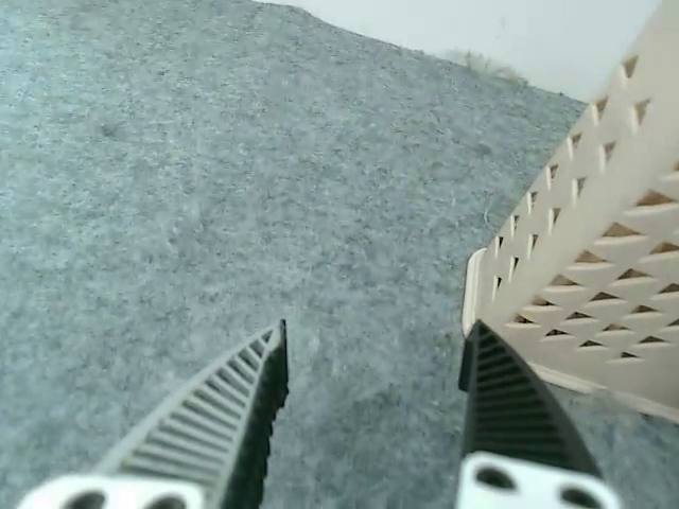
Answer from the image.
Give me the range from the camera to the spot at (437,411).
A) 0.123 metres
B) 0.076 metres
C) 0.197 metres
C

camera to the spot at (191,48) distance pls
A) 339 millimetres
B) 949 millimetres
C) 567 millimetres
A

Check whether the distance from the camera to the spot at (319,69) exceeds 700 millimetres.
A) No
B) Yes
A

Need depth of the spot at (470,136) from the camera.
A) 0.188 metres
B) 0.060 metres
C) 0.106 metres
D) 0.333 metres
D

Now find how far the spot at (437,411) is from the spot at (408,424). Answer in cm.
1.4 centimetres

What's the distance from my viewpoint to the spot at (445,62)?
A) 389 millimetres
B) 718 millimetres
A

